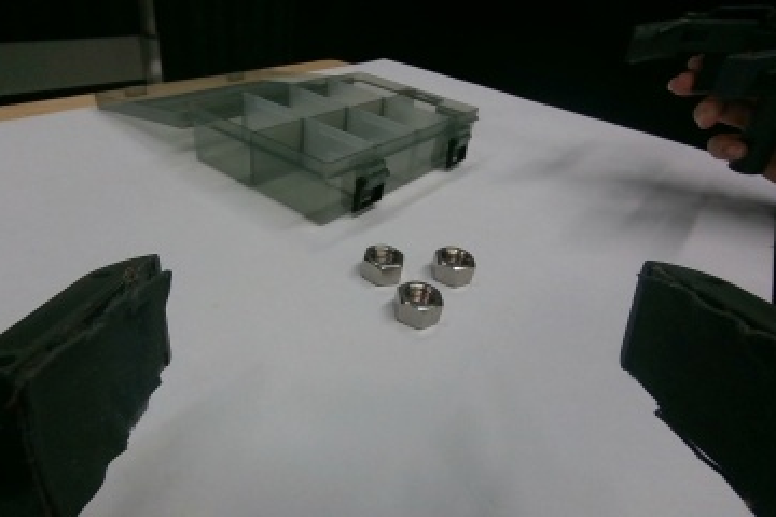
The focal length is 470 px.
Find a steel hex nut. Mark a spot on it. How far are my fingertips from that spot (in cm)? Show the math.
Where the fingertips would meet: pixel (393, 285), depth ~ 11.2 cm
Steel hex nut: pixel (453, 261), depth ~ 25.9 cm
Forward = object depth - fingertip depth = 25.9 - 11.2 = 14.7 cm
Right of the fingertips ~ 4.7 cm
Down from the fingertips ~ -0.4 cm
Straight-line distance = sqrt(forward**2 + right**2 + down**2) = sqrt(14.7**2 + 4.7**2 + (-0.4)**2) = 15.4 cm
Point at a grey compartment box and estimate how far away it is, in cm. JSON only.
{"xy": [324, 138], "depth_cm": 31.8}
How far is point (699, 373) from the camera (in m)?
0.074
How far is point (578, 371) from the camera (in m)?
0.210
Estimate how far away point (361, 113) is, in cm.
35.0
